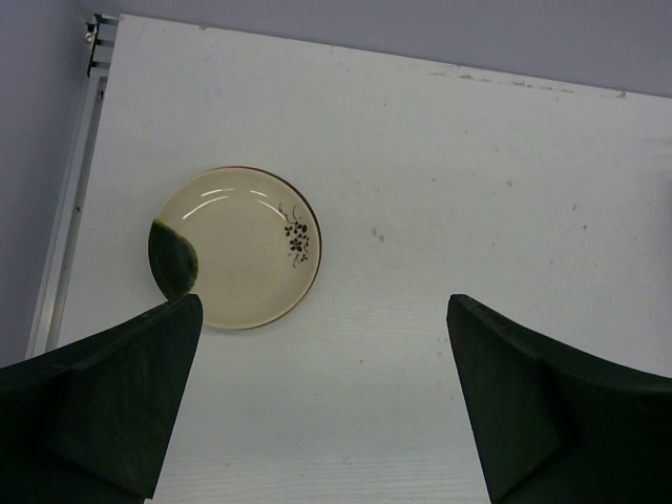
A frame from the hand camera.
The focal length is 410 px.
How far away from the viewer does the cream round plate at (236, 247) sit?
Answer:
38.8 cm
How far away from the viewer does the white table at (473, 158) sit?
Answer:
48.8 cm
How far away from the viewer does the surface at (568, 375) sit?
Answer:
7.3 cm
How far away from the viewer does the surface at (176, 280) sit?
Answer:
35.9 cm
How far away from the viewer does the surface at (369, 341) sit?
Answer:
41.4 cm
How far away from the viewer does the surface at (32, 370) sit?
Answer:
7.9 cm
